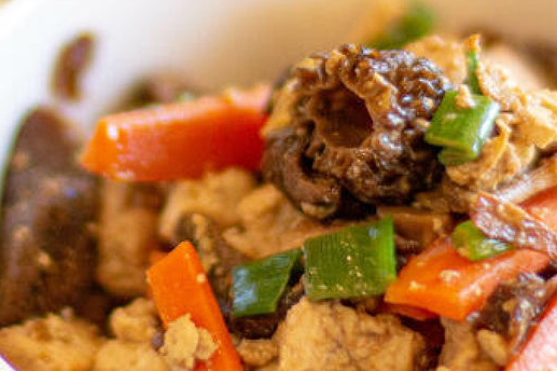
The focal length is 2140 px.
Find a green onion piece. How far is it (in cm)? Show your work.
Location: (350, 261)
Edges: (303, 282), (393, 243)
Apparent size = √((393 − 303)² + (282 − 243)²) = 98 px
Physical size ≈ 1.2 cm
Depth = focal length × physical size / apparent size = 2140 × 1.2 / 98 = 26.2 cm
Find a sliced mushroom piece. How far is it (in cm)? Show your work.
Location: (44, 232)
Edges: (33, 316), (57, 114)
Apparent size = √((57 − 33)² + (316 − 114)²) = 203 px
Physical size ≈ 2.7 cm
Depth = focal length × physical size / apparent size = 2140 × 2.7 / 203 = 28.5 cm
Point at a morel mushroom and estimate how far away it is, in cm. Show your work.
Location: (353, 131)
Edges: (275, 186), (440, 68)
Apparent size = √((440 − 275)² + (186 − 68)²) = 203 px
Physical size ≈ 2.5 cm
Depth = focal length × physical size / apparent size = 2140 × 2.5 / 203 = 26.4 cm
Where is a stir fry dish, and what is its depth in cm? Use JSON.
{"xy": [439, 285], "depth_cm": 25.0}
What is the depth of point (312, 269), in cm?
25.9
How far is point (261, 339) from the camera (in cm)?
26.5
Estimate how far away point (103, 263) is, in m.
0.292
